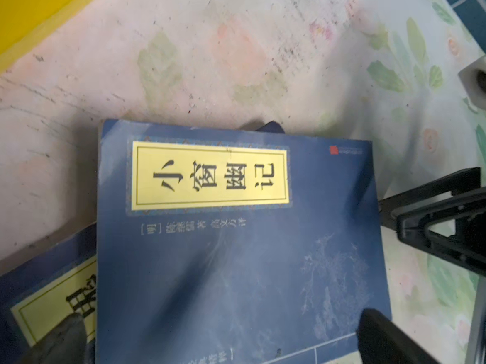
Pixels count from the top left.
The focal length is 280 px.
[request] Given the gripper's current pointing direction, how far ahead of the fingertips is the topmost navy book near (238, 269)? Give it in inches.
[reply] 1.7
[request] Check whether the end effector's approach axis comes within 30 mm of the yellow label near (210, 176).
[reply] yes
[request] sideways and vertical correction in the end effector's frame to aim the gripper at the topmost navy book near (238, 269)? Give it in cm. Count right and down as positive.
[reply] [1.1, 2.3]
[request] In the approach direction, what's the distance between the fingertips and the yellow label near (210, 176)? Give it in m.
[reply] 0.062
